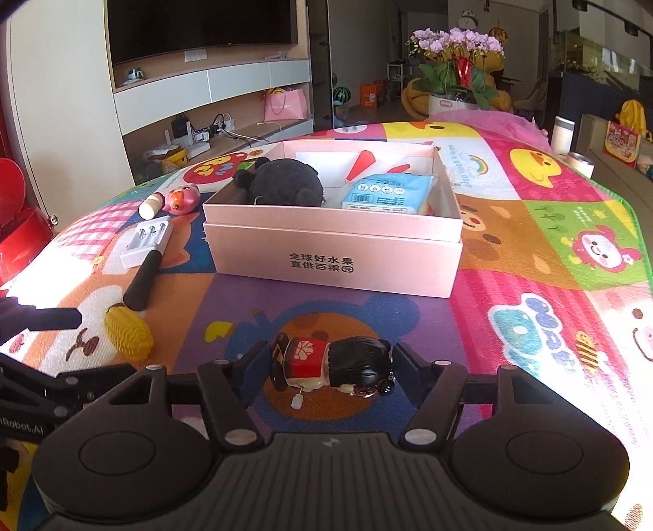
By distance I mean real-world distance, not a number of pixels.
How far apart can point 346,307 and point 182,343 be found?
12.6 cm

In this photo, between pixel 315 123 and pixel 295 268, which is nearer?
pixel 295 268

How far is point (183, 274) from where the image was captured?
0.870ft

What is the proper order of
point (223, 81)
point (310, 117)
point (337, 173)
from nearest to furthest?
point (337, 173) < point (223, 81) < point (310, 117)

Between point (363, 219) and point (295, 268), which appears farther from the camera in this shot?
point (295, 268)

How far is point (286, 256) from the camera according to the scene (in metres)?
0.23

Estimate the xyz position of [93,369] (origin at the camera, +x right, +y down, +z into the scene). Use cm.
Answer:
(-12.4, 4.9, 11.6)

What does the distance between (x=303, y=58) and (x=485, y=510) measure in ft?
8.46

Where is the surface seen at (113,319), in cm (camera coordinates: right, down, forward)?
(-15.9, 3.2, 18.0)

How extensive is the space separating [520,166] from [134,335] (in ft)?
1.95

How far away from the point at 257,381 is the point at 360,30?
4.73 meters

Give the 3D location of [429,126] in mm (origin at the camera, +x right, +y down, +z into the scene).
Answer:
(204, -311, 559)

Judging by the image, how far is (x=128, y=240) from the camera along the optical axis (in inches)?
12.82

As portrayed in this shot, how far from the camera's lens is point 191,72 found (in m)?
1.15

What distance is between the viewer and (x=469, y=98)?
964 mm

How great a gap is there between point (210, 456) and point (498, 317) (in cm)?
21.8

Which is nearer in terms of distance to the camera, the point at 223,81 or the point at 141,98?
the point at 141,98

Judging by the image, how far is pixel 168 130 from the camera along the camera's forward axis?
4.732ft

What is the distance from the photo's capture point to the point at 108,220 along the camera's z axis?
36.8 centimetres

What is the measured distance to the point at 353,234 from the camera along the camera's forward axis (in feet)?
0.68

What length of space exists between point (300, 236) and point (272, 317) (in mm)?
62

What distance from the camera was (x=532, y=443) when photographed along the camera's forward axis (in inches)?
1.81

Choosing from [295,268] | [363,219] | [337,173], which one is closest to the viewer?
[363,219]
